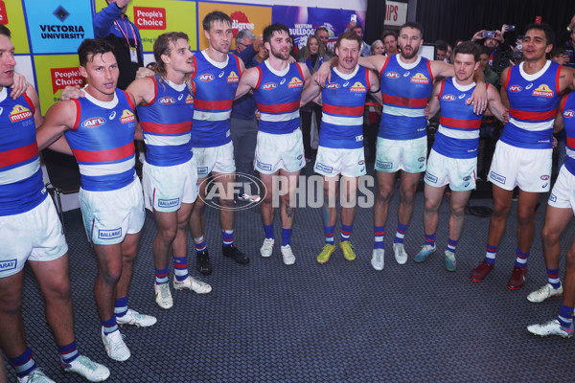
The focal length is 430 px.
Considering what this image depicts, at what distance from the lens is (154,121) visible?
2641mm

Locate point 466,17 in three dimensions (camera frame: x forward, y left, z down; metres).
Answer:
(9.75, -4.02, -3.91)

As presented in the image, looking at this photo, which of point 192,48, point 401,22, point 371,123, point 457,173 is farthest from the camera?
point 401,22

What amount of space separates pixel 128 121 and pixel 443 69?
229 centimetres

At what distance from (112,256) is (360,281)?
187 centimetres

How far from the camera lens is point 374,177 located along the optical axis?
5.85 m

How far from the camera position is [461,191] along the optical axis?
129 inches

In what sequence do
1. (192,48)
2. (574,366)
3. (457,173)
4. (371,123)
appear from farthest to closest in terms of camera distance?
(371,123)
(192,48)
(457,173)
(574,366)

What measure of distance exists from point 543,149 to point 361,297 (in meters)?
1.63

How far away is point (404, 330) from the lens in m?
2.78

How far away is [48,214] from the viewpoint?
6.61ft

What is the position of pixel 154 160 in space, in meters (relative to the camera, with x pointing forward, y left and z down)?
(2.72, 0.83, -0.20)

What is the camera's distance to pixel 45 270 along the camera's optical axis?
6.73 ft

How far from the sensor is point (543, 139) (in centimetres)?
297

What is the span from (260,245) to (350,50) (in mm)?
1863

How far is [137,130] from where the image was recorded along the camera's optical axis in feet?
9.08

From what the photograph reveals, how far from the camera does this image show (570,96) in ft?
8.52

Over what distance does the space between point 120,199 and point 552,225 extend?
2617mm

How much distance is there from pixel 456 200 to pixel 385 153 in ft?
2.14

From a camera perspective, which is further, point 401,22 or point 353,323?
point 401,22

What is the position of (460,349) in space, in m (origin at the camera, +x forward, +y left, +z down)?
(2.61, -1.04, 0.96)

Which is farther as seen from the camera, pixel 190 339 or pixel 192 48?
pixel 192 48
